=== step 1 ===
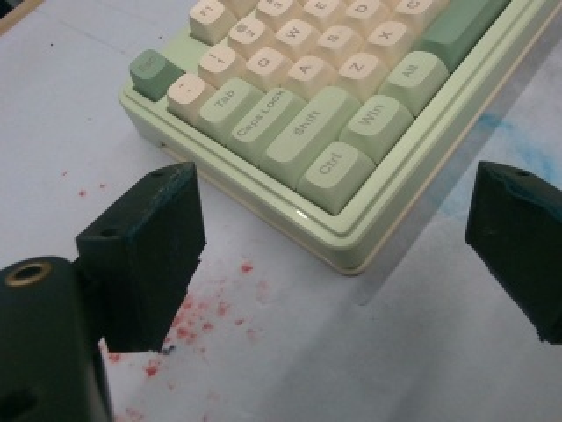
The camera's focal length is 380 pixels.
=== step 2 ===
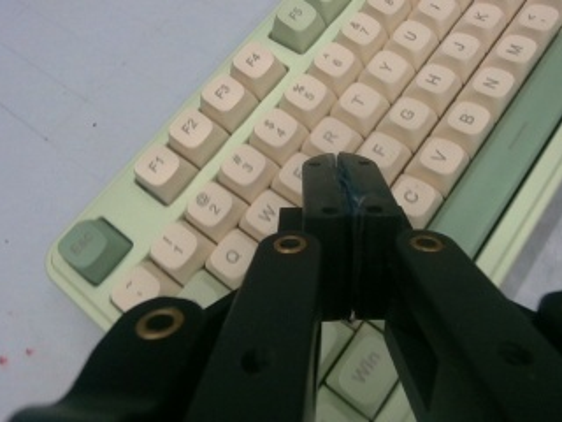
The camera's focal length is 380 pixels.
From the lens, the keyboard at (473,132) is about 13.1 cm away.
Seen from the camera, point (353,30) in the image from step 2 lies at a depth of 15.5 cm.
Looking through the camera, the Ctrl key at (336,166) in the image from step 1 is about 12.4 cm away.
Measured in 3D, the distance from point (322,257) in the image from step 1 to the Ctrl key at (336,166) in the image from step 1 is 3.4 cm.
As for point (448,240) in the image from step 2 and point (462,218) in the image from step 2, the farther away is point (462,218) in the image from step 2.
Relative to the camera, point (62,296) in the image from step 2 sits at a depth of 17.9 cm.
